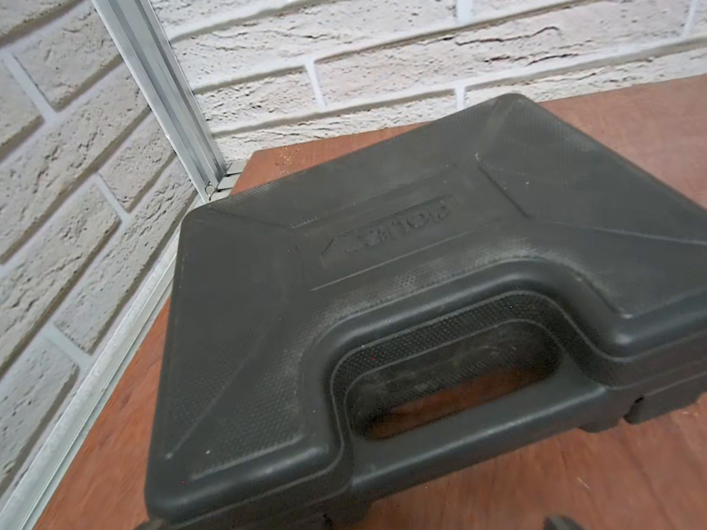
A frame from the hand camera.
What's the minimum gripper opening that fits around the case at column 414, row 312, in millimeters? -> 242 mm
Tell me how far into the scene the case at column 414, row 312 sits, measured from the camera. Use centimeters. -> 16.0 cm
